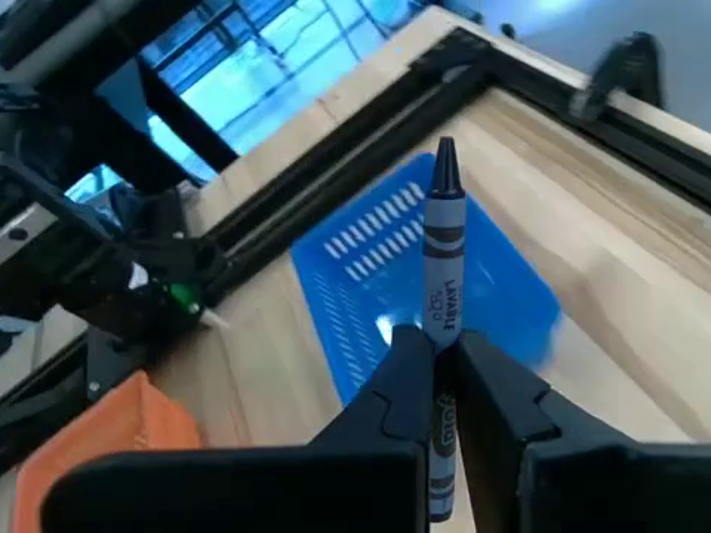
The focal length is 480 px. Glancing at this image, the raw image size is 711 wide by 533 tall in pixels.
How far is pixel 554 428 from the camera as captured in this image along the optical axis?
5.9cm

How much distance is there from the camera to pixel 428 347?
9.1cm

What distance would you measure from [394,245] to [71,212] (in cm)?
19.1

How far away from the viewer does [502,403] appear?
0.220ft

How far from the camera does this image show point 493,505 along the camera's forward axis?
70 millimetres

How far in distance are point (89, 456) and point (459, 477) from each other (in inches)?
10.27

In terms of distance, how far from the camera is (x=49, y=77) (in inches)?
26.10

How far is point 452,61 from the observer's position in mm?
413

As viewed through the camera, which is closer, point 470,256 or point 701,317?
point 701,317

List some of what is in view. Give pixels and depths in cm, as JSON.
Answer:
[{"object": "blue basket", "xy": [411, 267], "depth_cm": 33.8}, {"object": "held crayon", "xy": [439, 282], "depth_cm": 9.1}]

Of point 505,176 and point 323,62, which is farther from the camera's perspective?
point 323,62

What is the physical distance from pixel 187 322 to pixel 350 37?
2175 mm

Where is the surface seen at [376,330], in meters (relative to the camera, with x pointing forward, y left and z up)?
(0.312, -0.015, -0.042)

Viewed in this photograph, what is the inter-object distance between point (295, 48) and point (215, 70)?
0.612m

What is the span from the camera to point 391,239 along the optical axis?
335 millimetres

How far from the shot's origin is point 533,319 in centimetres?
21.1

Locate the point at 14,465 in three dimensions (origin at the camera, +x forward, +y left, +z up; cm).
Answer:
(45.6, 30.2, -17.8)

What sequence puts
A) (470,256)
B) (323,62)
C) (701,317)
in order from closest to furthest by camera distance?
(701,317)
(470,256)
(323,62)
